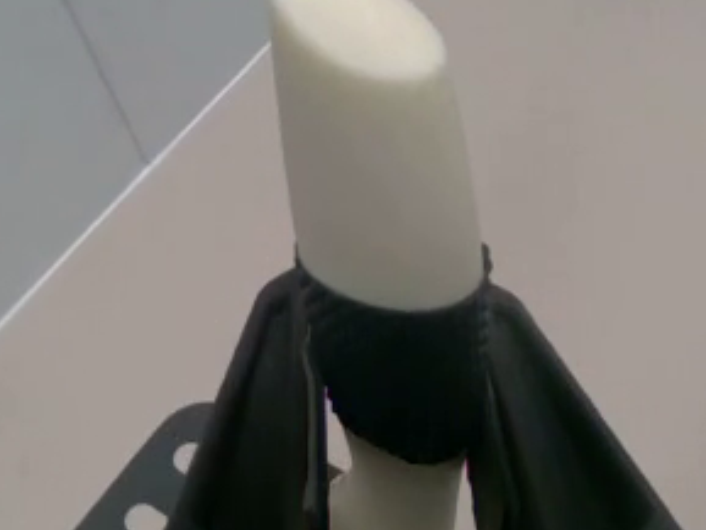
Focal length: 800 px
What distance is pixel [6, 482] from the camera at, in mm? It's about 469 millimetres away.
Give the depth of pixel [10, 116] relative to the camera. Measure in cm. Roughly 53.1 centimetres.
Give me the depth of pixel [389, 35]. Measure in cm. Looks like 7.7 centimetres.
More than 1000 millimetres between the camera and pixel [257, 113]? nope
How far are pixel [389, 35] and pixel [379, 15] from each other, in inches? Roughly 0.1 inches in a straight line.
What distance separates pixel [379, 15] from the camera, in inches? The camera is 3.1 inches from pixel [379, 15].
